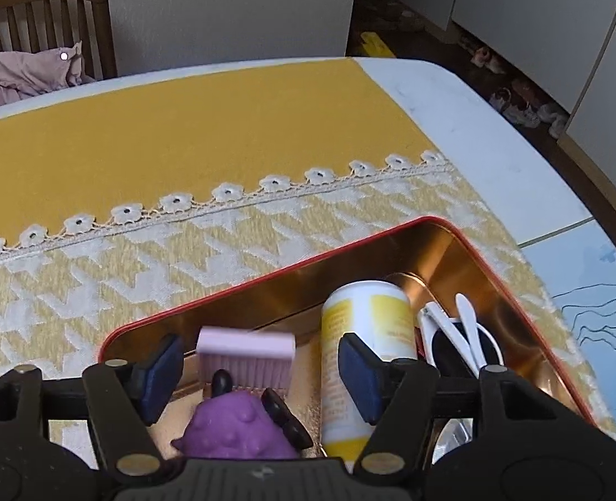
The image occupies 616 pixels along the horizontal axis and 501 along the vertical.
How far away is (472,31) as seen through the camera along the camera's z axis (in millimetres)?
2032

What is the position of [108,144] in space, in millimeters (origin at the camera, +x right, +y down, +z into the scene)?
(-160, -86, 303)

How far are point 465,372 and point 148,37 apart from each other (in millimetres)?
1073

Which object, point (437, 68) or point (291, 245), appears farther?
point (437, 68)

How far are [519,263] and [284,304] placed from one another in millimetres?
187

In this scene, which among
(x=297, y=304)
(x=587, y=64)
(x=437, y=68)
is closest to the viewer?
(x=297, y=304)

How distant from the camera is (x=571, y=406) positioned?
0.160m

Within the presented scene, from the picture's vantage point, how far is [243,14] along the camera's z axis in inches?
38.65

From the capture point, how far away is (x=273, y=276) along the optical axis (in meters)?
0.180

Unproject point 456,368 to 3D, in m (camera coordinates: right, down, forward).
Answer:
(0.071, 0.055, 0.182)

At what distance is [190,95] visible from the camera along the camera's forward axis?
1.156 feet

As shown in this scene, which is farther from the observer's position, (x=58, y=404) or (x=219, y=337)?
(x=219, y=337)

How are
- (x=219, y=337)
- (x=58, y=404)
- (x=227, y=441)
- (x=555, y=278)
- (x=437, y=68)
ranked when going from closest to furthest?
(x=58, y=404)
(x=227, y=441)
(x=219, y=337)
(x=555, y=278)
(x=437, y=68)

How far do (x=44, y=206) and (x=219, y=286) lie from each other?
0.148 m

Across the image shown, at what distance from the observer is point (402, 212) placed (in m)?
0.297

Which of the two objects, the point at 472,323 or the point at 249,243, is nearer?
the point at 472,323

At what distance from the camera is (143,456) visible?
0.191ft

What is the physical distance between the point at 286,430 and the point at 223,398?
1.11 inches

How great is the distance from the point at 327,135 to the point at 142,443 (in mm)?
308

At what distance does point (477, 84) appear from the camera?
1981 millimetres

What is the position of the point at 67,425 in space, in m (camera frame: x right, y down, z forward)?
(-0.122, 0.093, 0.176)

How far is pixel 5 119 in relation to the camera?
313 mm

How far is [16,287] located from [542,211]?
41.3 cm
